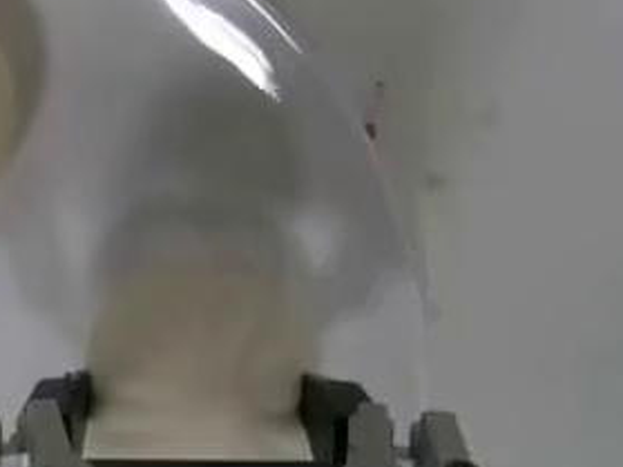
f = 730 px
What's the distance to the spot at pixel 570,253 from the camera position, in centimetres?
31.0 cm
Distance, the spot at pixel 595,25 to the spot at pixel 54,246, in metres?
0.224 m
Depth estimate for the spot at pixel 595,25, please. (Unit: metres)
0.310 m
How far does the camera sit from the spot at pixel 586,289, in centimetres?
31.3 cm
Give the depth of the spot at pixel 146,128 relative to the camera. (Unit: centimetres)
23.8 cm
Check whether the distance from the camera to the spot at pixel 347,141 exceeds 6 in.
Yes
